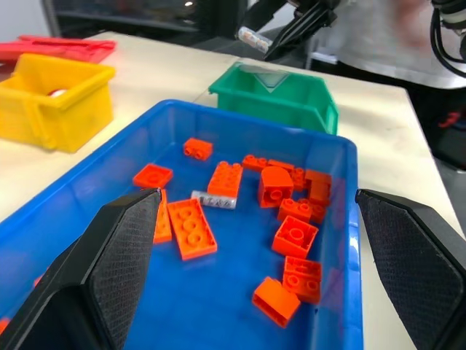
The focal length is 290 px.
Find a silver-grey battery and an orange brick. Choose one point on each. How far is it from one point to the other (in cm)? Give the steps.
Silver-grey battery: pixel (207, 200), depth ≈ 28.9 cm
Orange brick: pixel (193, 232), depth ≈ 25.3 cm
Gap in the image plane ≈ 2.8 cm
Depth gap = 28.9 - 25.3 = 3.6 cm
Distance = √(gap in the image plane² + depth gap²) = √(2.8² + 3.6²) = 4.6 cm
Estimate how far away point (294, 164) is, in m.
0.351
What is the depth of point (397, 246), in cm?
7.6
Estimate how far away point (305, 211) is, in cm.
27.5
